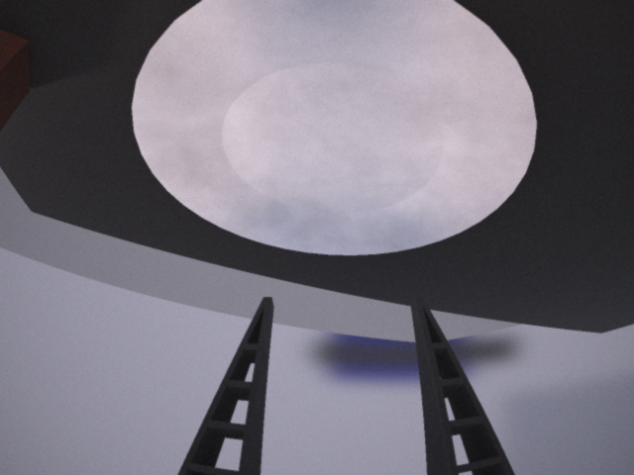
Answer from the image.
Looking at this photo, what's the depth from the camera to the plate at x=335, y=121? ~145 millimetres
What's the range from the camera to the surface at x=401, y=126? ~143 millimetres
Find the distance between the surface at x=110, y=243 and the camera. ~2263 millimetres
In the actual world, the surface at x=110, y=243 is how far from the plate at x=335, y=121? ~2751 millimetres
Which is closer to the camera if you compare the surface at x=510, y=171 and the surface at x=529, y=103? the surface at x=529, y=103
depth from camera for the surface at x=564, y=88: ~105 millimetres
